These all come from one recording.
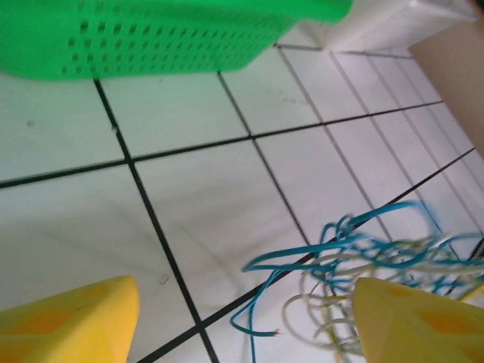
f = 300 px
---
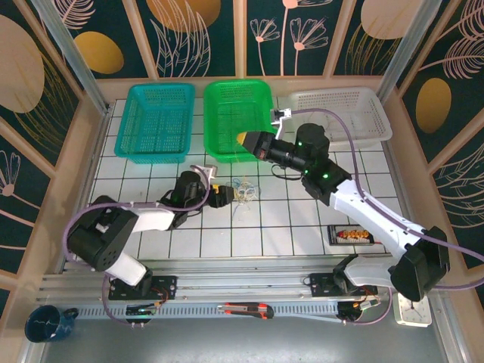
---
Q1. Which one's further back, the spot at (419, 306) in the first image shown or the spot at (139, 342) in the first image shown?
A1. spot at (139, 342) in the first image shown

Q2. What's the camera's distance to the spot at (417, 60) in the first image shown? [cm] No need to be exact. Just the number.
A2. 58

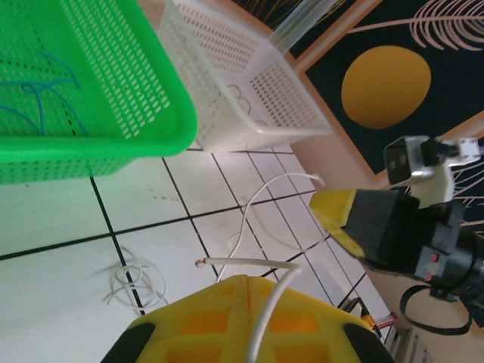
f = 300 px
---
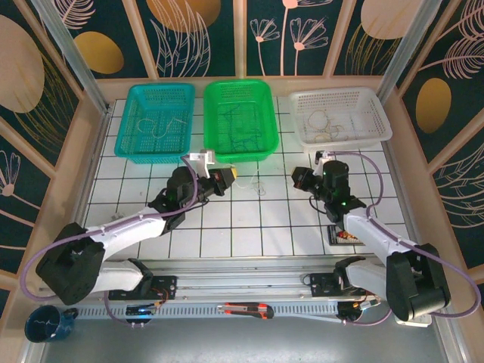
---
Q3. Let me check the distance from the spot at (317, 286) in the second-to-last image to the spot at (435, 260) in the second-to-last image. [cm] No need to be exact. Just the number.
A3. 27

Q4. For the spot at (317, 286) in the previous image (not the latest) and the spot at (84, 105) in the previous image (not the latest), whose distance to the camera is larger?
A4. spot at (317, 286) in the previous image (not the latest)

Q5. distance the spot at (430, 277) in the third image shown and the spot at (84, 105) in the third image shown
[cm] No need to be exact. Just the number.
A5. 36

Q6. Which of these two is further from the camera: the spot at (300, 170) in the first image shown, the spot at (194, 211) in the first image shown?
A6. spot at (300, 170) in the first image shown

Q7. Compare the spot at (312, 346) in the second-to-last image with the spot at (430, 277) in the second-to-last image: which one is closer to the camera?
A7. spot at (312, 346) in the second-to-last image

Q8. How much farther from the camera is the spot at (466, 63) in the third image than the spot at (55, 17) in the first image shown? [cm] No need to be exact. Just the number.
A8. 44

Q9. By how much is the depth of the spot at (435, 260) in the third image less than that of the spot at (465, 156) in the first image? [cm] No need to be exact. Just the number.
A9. 27

